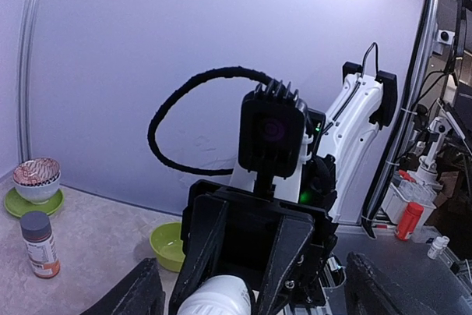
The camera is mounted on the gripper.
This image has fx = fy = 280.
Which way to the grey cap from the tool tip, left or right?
left

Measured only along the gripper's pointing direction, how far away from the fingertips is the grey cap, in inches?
roughly 6.4 inches

